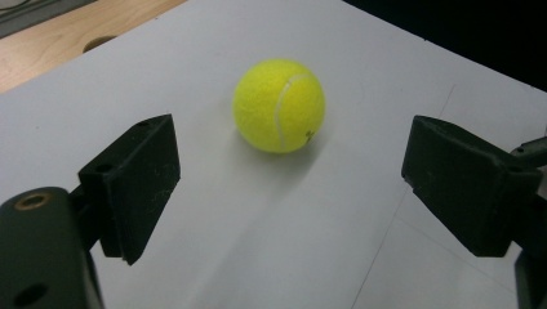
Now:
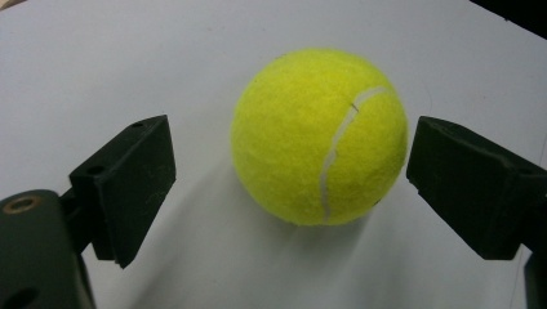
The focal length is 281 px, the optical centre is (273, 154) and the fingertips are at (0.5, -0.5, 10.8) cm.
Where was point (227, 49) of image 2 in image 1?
[228, 66]
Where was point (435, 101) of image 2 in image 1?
[366, 93]
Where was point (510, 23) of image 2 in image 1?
[427, 42]
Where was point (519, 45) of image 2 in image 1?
[431, 56]
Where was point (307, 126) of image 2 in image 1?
[267, 92]
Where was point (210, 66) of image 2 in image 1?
[218, 77]
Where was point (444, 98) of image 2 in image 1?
[373, 91]
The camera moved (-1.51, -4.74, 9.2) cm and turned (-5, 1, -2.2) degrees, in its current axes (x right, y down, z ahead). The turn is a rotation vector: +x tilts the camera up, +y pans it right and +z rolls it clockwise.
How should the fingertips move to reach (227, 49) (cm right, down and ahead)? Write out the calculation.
In image 1: (228, 66)
Lens distortion: small
With the camera's turn undone = (228, 66) rotated by (5, -1, 2.2) degrees = (225, 36)
Shift in y = 36 - 49 = -13 px
Pixels from centre = 36 - 154 = -118 px
Depth = (focal length * move down - pixels from centre * move ahead) / shift = (281 * (-4.74) - (-118) * 9.2) / (-13) = (-1331.94 - (-1085.6)) / (-13) = -246.34 / (-13) = 18.9 cm
Right of the camera = (x - centre x) * depth / focal length = (227 - 273) * 18.9 / 281 = -3.1 cm
Down from the camera = (y - centre y) * depth / focal length = (49 - 154) * 18.9 / 281 = -7.1 cm
From the fingertips = (right, down, depth) - fingertips = (-3.1, -7.1, 18.9) - (0.5, -0.5, 10.8) = (-3.6, -6.6, 8.1) cm
Between the fingers? no
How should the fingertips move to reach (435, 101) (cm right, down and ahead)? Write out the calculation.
In image 1: (366, 93)
Lens distortion: small
With the camera's turn undone = (366, 93) rotated by (5, -1, 2.2) degrees = (365, 71)
Shift in x = 365 - 435 = -70 px
Pixels from centre = 365 - 273 = 92 px
Depth = (focal length * move right - pixels from centre * move ahead) / shift = (281 * (-1.51) - 92 * 9.2) / (-70) = (-424.31 - 846.4) / (-70) = -1270.71 / (-70) = 18.2 cm
Right of the camera = (x - centre x) * depth / focal length = (435 - 273) * 18.2 / 281 = 10.5 cm
Down from the camera = (y - centre y) * depth / focal length = (101 - 154) * 18.2 / 281 = -3.4 cm
From the fingertips = (right, down, depth) - fingertips = (10.5, -3.4, 18.2) - (0.5, -0.5, 10.8) = (10.0, -2.9, 7.4) cm
Between the fingers? no
